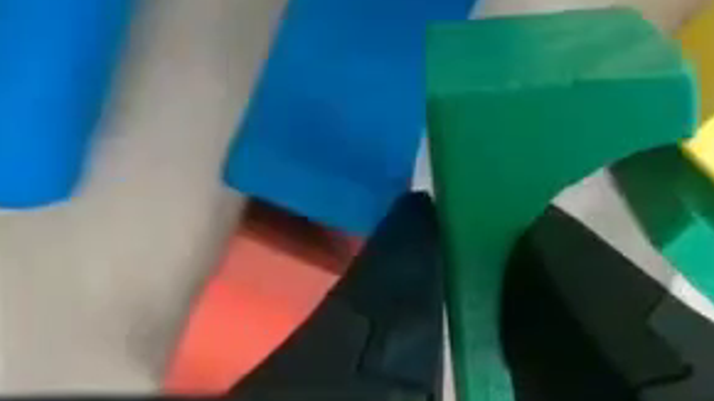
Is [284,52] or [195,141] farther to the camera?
[195,141]

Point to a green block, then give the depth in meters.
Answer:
(547,109), 0.084 meters

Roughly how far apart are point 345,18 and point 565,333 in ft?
0.223

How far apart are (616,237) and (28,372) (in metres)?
0.129

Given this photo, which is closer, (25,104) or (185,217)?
(25,104)

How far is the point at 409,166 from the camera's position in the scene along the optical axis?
0.131 metres

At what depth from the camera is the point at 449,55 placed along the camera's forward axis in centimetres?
9.5

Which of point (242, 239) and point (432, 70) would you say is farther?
point (242, 239)

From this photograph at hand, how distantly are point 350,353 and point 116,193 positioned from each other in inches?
4.18

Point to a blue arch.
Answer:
(365, 35)

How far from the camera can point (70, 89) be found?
0.126m

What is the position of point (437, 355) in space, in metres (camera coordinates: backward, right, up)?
(-0.074, 0.007, -0.014)

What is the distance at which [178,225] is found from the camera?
0.534 feet

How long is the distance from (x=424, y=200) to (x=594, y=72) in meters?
0.029

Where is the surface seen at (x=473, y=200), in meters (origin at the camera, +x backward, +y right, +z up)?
(-0.088, 0.013, 0.000)

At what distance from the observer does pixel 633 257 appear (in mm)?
163

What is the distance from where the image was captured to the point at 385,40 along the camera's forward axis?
126 mm

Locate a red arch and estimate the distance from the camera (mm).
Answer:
(254,318), 153 mm

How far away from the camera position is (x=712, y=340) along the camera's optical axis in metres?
0.066

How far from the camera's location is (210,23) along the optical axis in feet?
0.473
